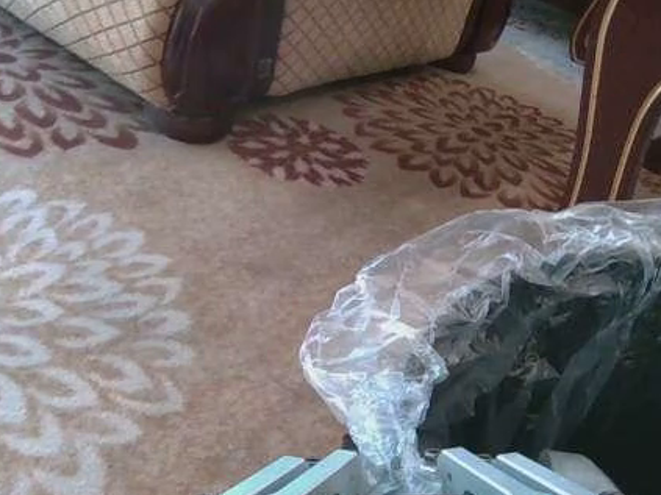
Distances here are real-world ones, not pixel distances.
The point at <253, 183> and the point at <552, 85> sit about one thousand seventy-four millimetres from each other.
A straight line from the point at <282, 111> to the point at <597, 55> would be five hundred forty-four millimetres long.
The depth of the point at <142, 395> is five hundred fourteen millimetres.
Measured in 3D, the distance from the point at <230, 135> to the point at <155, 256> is three hundred twenty-eight millimetres.
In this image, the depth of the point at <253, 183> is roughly eight hundred forty-three millimetres.
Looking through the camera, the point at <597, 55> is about six hundred forty-eight millimetres away.
